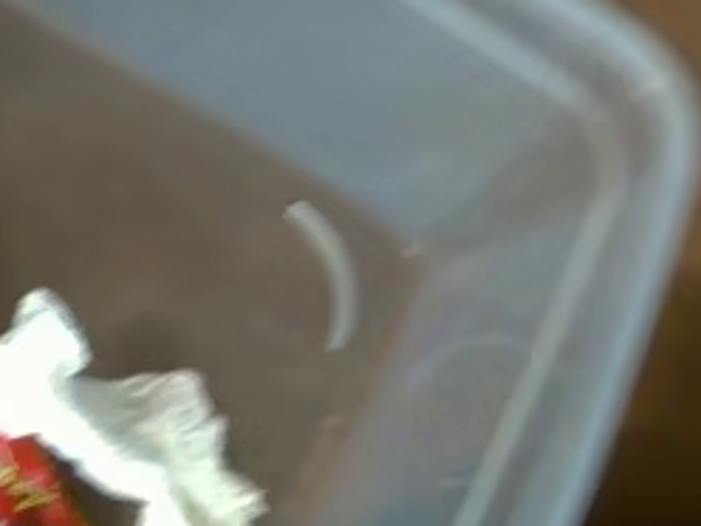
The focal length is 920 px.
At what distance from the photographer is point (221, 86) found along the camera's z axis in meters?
0.233

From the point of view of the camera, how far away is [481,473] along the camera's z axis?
0.146 meters

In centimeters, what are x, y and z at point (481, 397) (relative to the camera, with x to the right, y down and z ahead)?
(2.2, 2.3, 16.3)

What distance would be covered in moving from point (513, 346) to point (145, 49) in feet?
0.419

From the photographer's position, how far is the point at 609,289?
149 millimetres

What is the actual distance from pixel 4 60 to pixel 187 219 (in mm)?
62

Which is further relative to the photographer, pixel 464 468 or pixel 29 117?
pixel 29 117

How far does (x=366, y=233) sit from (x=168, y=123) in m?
0.059

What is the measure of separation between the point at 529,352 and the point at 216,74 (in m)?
0.118

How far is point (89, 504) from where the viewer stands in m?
0.203

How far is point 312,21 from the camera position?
186 mm

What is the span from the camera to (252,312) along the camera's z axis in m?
0.230

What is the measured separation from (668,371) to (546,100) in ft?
0.391

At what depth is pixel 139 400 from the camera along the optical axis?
0.201 m

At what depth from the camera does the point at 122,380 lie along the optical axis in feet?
0.712

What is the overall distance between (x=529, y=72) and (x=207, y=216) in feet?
0.319

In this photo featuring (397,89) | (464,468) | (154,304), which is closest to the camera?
(464,468)

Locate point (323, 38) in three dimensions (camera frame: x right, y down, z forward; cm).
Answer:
(-0.6, -4.6, 18.9)

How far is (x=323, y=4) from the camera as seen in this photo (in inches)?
7.01

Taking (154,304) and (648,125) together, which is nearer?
(648,125)

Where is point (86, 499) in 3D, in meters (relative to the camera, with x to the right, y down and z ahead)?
(-0.060, 0.054, 0.203)

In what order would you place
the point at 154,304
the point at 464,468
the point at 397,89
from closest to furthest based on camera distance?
the point at 464,468 → the point at 397,89 → the point at 154,304
